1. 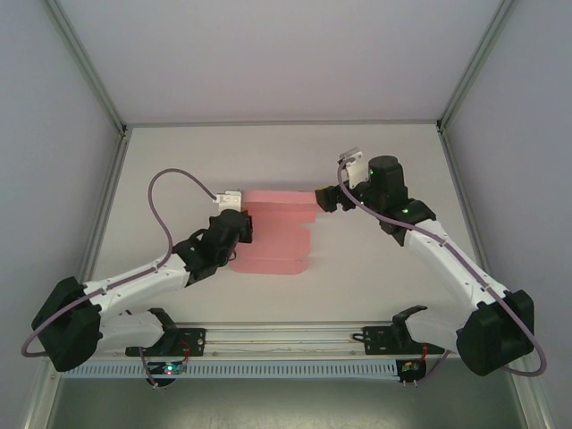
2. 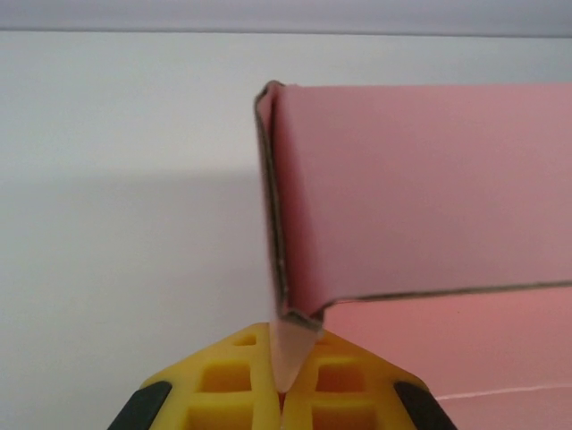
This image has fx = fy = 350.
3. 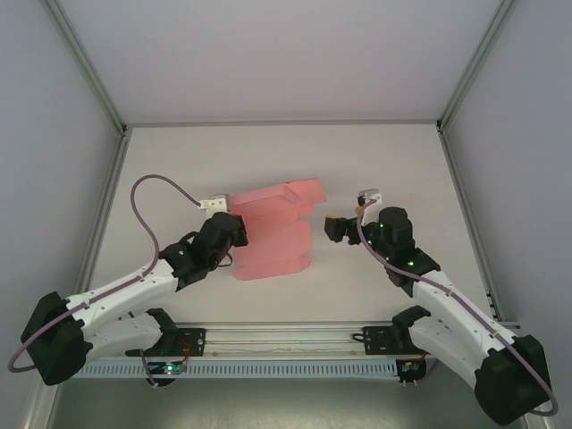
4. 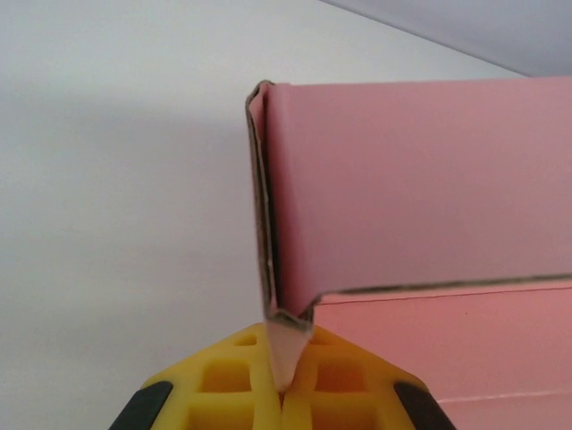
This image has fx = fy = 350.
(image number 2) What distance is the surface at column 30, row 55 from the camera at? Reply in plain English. Somewhere near 38.9 centimetres.
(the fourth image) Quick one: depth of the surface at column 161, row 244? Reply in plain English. Maybe 24.5 centimetres.
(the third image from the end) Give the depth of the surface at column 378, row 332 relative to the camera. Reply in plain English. 10.0 centimetres or so.
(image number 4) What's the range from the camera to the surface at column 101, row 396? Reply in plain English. Roughly 19.4 centimetres.
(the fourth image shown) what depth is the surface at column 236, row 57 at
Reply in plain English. Roughly 36.1 centimetres from the viewpoint.
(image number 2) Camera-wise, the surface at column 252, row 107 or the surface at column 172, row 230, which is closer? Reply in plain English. The surface at column 172, row 230 is closest.
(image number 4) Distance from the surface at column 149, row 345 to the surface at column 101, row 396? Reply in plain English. Close to 3.5 centimetres.
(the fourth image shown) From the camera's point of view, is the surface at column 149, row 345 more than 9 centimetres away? Yep
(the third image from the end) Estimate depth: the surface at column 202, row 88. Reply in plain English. Looks like 38.9 centimetres.
